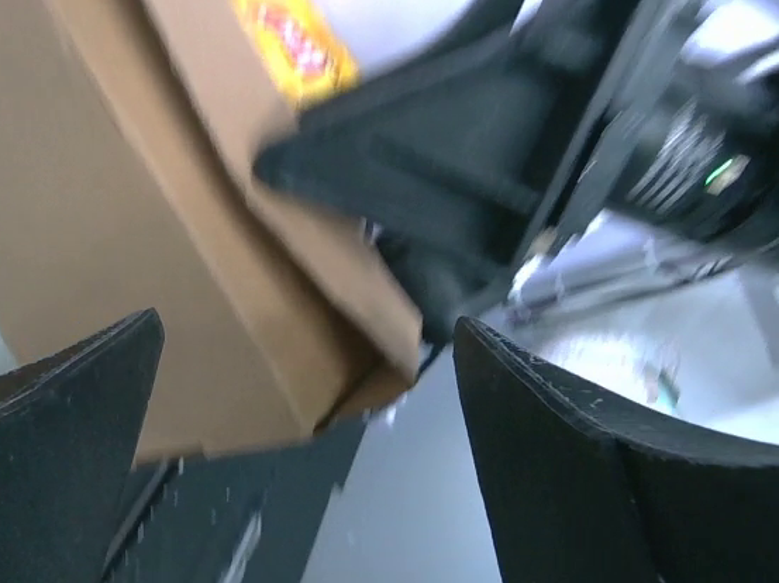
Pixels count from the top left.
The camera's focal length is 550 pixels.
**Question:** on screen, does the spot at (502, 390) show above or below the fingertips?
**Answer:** Below.

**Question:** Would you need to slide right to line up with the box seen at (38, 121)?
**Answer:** Nope.

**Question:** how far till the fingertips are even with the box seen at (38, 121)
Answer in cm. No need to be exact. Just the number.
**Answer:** 5

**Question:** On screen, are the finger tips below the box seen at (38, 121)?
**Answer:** Yep.

